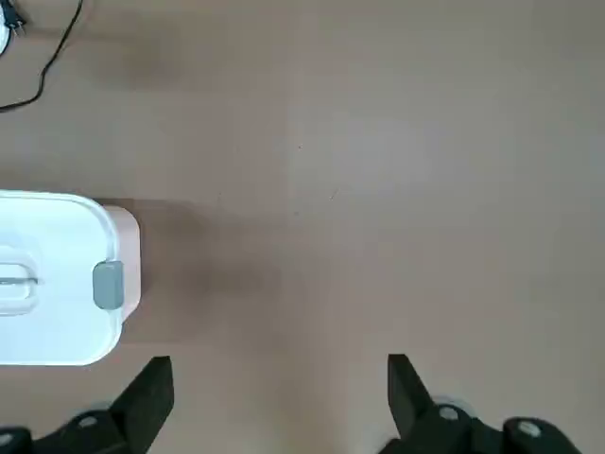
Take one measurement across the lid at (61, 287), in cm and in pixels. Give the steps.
Actual size ≈ 23.5 cm
Edge pixels: (61, 195), (61, 363)
Size in pixels = 363 - 195 = 168 px
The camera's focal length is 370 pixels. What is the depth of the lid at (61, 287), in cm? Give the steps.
Distance = focal length * actual size / size in pixels = 370 * 23.5 / 168 = 51.8 cm
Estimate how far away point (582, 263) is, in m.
0.639
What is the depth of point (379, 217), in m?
0.625
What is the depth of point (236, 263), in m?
0.631
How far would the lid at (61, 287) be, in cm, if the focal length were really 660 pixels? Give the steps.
Distance = focal length * actual size / size in pixels = 660 * 23.5 / 168 = 92.3 cm
